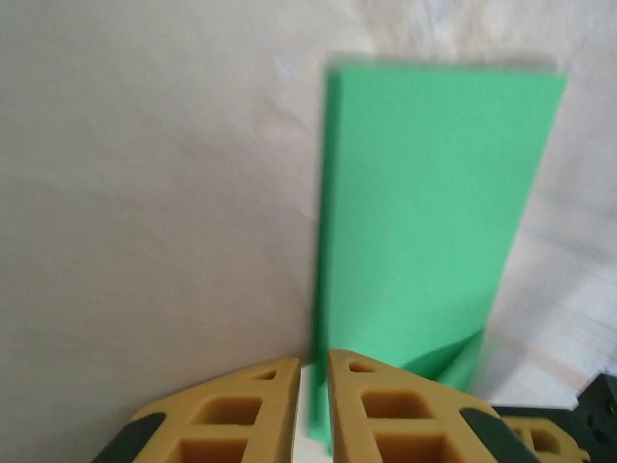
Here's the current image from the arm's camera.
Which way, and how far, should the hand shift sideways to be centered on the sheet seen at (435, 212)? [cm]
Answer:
Right by 3.6 cm
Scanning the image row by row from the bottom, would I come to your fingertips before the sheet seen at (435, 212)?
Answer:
Yes
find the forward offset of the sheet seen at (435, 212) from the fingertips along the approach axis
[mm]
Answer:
29 mm
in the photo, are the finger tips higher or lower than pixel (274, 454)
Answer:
Higher
